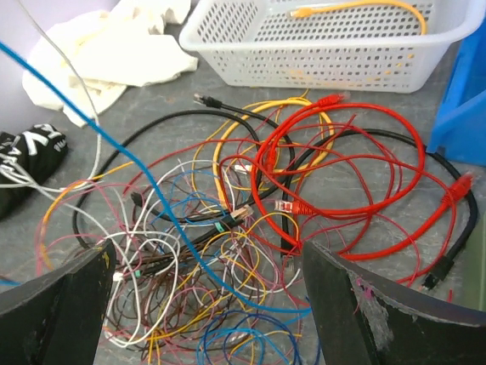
### How far left or right should I steer the arm to line up with the blue bin at (458,135)? Round it.
Right: 24 centimeters

### How far do the fingertips need to slide left or right to match up with the white basket at (370,47)? Round it.
Right: 17 centimeters

### In gripper-forward terms, how far away is the blue bin at (458,135) from the tips? Round it.
17 centimeters

